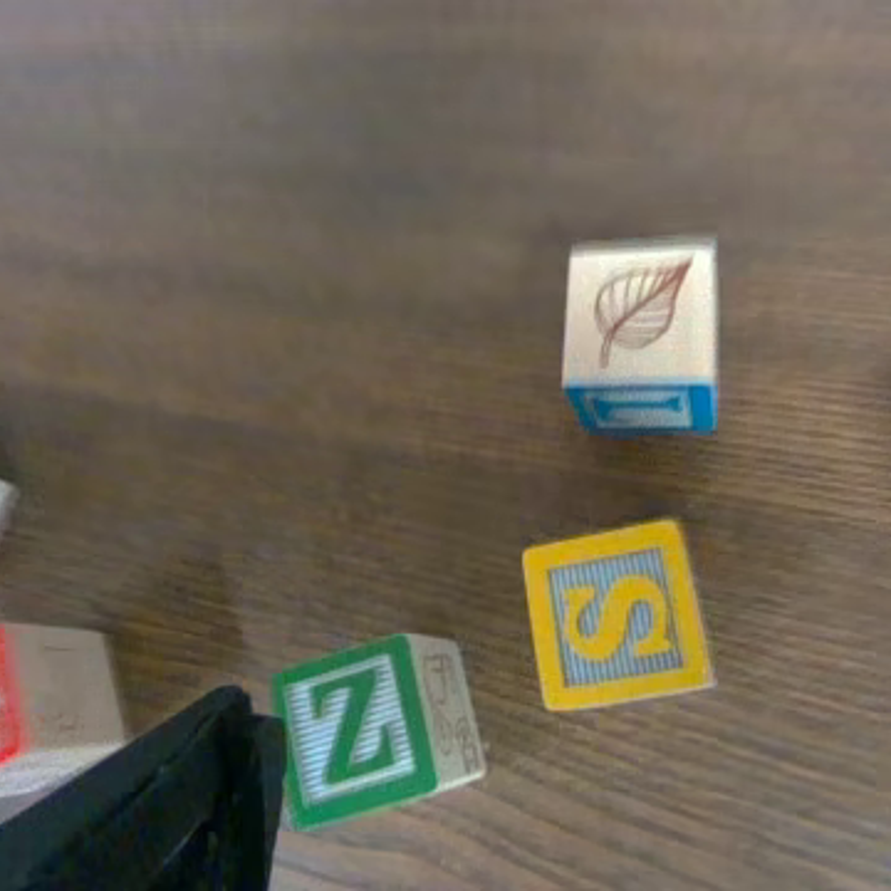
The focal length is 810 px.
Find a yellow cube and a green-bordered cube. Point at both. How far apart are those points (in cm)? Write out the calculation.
Yellow cube: at (612, 595), depth ≈ 14.8 cm
Green-bordered cube: at (374, 704), depth ≈ 15.2 cm
Difference in the image plane ≈ 5.0 cm
Depth difference = 15.2 − 14.8 = 0.4 cm
Distance = √(difference in the image plane² + depth difference²) = √(5.0² + 0.4²) = 5.0 cm
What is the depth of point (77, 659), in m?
0.19
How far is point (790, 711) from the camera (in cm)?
16.5
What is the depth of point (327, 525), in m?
0.20
